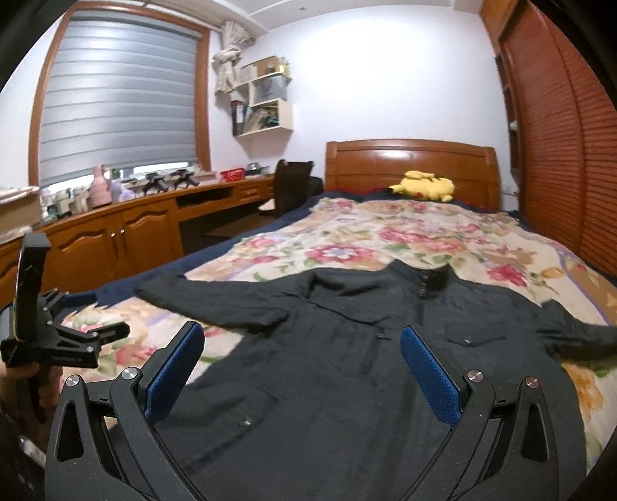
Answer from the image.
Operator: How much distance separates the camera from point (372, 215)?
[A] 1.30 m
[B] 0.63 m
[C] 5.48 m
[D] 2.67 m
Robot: [A] 1.30 m
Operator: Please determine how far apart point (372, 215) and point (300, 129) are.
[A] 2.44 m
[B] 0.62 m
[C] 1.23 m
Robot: [C] 1.23 m
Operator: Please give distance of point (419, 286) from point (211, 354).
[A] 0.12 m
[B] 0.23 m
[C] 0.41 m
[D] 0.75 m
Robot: [C] 0.41 m
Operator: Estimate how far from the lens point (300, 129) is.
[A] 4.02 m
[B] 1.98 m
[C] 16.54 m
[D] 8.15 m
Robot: [B] 1.98 m
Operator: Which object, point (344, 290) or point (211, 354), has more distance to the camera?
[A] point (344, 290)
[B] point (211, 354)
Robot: [A] point (344, 290)
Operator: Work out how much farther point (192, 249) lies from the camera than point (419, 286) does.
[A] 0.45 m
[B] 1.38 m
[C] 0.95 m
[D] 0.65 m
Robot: [C] 0.95 m
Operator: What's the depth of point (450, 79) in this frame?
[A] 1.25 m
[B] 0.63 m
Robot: [A] 1.25 m
